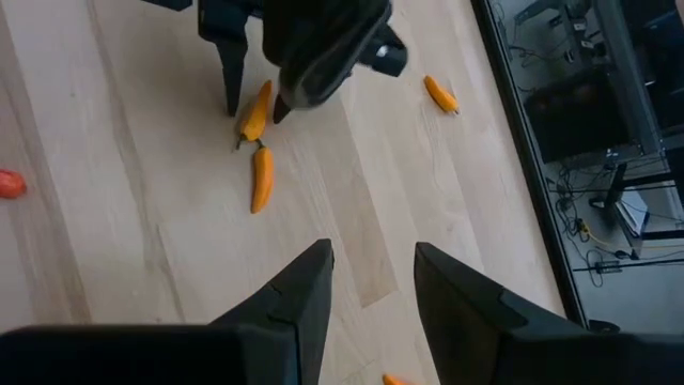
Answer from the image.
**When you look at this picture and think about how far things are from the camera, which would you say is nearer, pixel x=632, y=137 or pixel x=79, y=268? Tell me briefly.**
Going with pixel x=79, y=268.

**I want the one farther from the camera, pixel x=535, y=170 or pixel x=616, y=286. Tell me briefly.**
Pixel x=616, y=286.

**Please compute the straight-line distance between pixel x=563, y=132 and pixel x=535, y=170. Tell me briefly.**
It's about 2062 millimetres.

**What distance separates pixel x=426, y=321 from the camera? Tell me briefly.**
Looks like 93 millimetres.

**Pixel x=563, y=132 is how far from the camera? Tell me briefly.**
Pixel x=563, y=132 sits about 2202 millimetres away.

